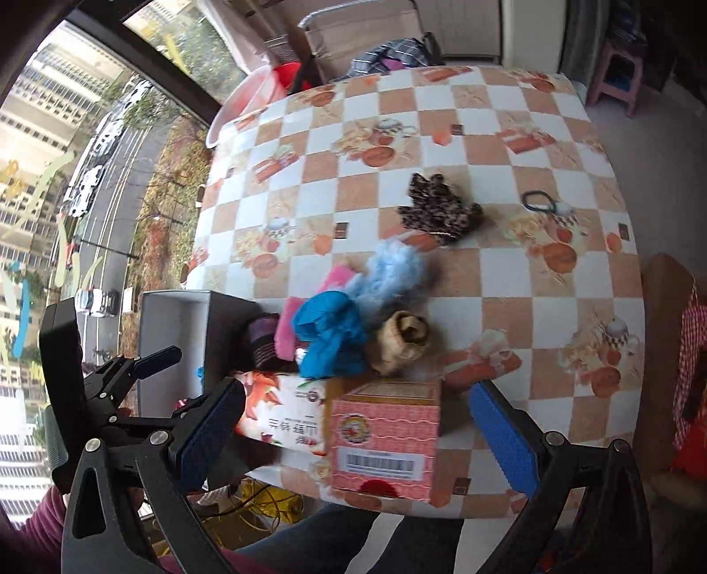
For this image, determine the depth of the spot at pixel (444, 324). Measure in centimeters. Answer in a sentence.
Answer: It's roughly 31.2 centimeters from the lens.
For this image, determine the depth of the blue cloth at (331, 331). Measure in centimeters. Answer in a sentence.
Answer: It's roughly 29.6 centimeters from the lens.
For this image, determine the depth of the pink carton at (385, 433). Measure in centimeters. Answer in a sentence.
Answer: It's roughly 17.1 centimeters from the lens.
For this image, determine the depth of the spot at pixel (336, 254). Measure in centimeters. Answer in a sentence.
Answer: It's roughly 37.1 centimeters from the lens.
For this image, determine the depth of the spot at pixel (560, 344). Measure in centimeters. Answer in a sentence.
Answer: It's roughly 26.0 centimeters from the lens.
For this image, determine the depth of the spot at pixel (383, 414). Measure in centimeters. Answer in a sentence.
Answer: It's roughly 17.5 centimeters from the lens.
